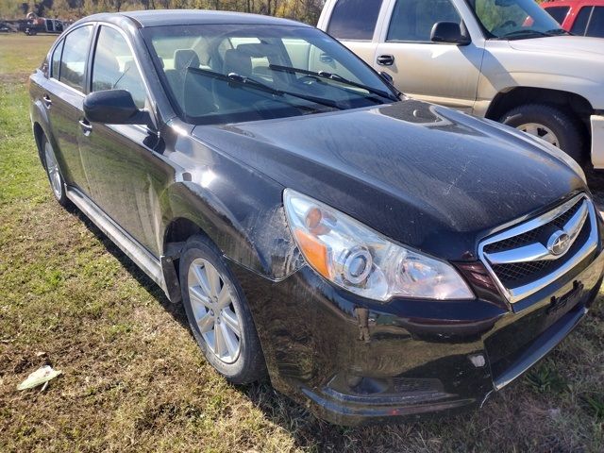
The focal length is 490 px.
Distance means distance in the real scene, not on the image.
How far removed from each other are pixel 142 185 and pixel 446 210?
1.62 metres

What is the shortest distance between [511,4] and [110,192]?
433 cm

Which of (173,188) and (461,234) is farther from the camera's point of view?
(173,188)

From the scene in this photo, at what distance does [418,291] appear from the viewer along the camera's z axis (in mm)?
1681

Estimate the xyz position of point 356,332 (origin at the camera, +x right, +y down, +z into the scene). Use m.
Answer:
(0.18, 0.36, 1.67)

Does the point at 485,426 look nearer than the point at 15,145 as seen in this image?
Yes

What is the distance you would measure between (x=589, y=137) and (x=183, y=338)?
386cm

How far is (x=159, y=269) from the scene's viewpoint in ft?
8.86

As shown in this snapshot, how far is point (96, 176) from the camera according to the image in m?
3.31

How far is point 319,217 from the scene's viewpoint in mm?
1794

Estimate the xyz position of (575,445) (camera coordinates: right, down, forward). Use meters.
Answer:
(1.12, 0.90, 2.03)

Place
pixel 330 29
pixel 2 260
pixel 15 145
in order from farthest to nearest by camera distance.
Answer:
pixel 15 145 → pixel 330 29 → pixel 2 260

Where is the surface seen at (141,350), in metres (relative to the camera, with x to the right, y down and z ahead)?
(-0.88, 0.68, 2.71)

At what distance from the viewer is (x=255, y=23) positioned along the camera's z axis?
130 inches

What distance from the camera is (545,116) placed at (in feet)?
14.6

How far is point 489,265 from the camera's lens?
1.73 m

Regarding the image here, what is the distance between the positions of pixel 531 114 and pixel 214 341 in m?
3.63

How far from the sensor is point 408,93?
527 centimetres

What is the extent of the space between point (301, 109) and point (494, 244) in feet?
4.53

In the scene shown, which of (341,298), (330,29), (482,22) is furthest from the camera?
(330,29)

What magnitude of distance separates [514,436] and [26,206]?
178 inches

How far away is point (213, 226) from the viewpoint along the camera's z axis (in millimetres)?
2072

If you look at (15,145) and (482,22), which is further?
(15,145)
